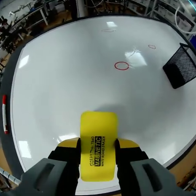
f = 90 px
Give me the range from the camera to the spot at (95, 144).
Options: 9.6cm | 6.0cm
9.6cm
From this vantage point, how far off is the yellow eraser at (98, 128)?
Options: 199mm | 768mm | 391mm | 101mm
101mm
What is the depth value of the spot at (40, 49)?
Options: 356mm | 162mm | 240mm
240mm
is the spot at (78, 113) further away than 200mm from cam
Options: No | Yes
No
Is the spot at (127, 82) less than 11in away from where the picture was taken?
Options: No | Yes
Yes
